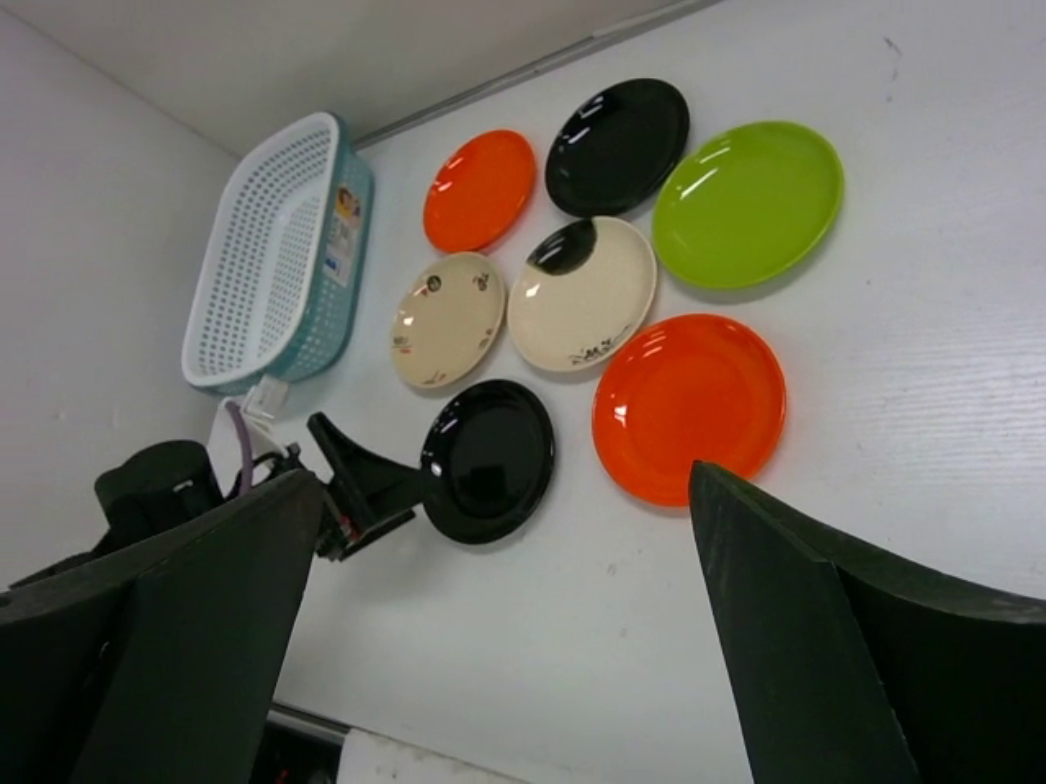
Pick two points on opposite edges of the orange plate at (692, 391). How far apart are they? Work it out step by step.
True size ≈ 14.8 cm
Opposite edges: (595, 446), (778, 368)
Size in the image = √((778 - 595)² + (446 - 368)²) = 199 px
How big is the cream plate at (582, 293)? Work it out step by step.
True size ≈ 15.0 cm
Opposite edges: (521, 354), (641, 234)
Size in the image = √((641 - 521)² + (354 - 234)²) = 170 px
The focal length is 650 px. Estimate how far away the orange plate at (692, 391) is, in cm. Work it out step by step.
Depth = focal length · true size / size in the image = 650 · 14.8 / 199 = 48.3 cm
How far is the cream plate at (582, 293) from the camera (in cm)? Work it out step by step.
Depth = focal length · true size / size in the image = 650 · 15.0 / 170 = 57.4 cm
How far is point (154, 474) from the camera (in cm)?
42.4
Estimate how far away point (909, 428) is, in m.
0.40
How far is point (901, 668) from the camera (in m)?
0.07
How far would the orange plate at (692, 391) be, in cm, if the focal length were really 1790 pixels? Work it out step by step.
Depth = focal length · true size / size in the image = 1790 · 14.8 / 199 = 133.1 cm
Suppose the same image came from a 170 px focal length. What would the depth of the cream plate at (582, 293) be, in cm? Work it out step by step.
Depth = focal length · true size / size in the image = 170 · 15.0 / 170 = 15.0 cm
